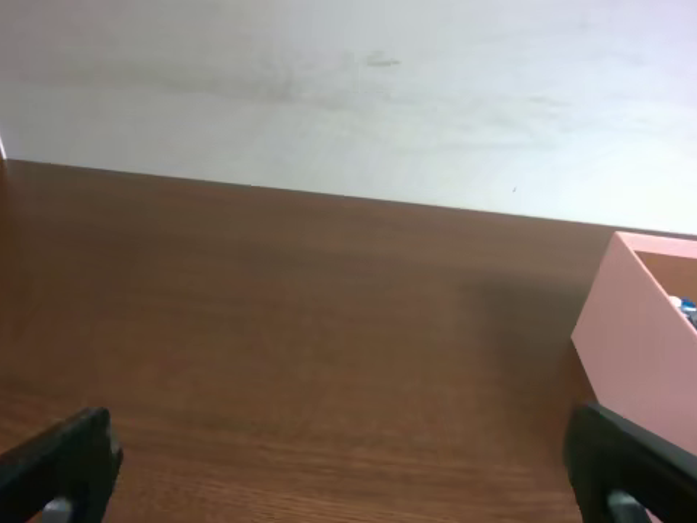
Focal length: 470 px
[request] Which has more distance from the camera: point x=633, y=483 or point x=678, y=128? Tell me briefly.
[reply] Between point x=678, y=128 and point x=633, y=483, the object deeper in the scene is point x=678, y=128.
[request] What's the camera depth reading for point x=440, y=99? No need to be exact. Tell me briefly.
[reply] The estimated depth of point x=440, y=99 from the camera is 565 mm.
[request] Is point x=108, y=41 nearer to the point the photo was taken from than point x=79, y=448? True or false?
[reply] false
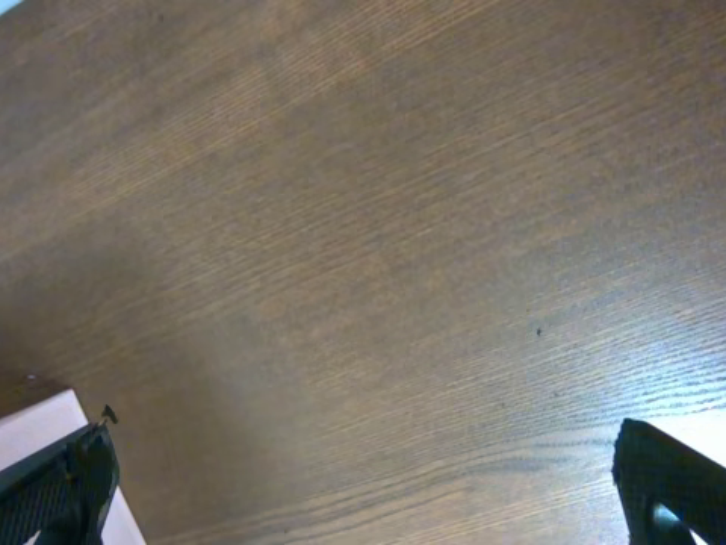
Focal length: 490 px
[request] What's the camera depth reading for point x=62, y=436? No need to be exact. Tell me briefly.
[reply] The estimated depth of point x=62, y=436 from the camera is 335 mm.
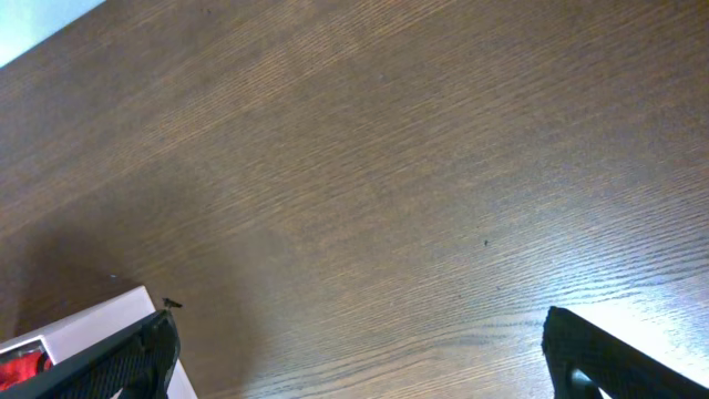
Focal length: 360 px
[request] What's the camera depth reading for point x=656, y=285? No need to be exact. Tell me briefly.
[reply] The estimated depth of point x=656, y=285 from the camera is 289 mm.
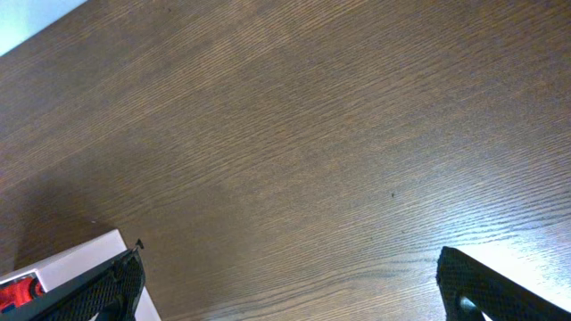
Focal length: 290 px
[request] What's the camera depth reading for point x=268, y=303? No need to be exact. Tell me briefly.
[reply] The estimated depth of point x=268, y=303 from the camera is 344 mm.
